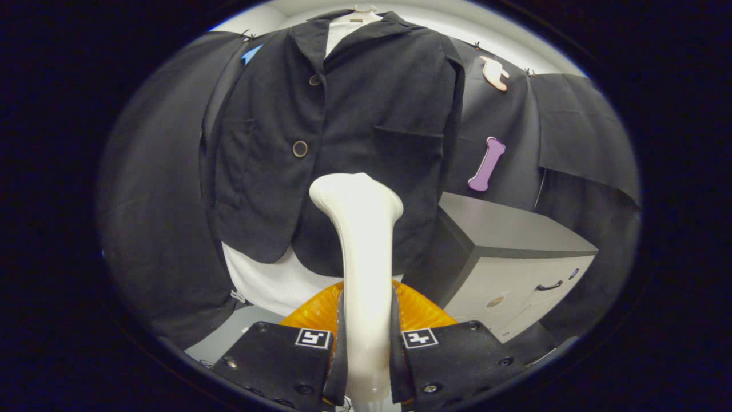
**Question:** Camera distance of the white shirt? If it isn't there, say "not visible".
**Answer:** In this image, the depth of the white shirt is roughly 25.3 centimetres.

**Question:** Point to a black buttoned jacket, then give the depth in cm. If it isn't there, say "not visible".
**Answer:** (343, 137), 21.5 centimetres

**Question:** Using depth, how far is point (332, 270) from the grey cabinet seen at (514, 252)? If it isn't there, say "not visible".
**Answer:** The estimated distance from the grey cabinet seen at (514, 252) to point (332, 270) is 24.8 centimetres.

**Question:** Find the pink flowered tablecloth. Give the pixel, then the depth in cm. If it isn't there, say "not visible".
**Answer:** not visible

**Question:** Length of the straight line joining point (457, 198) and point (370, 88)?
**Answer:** Straight-line distance, point (457, 198) to point (370, 88): 33.0 centimetres.

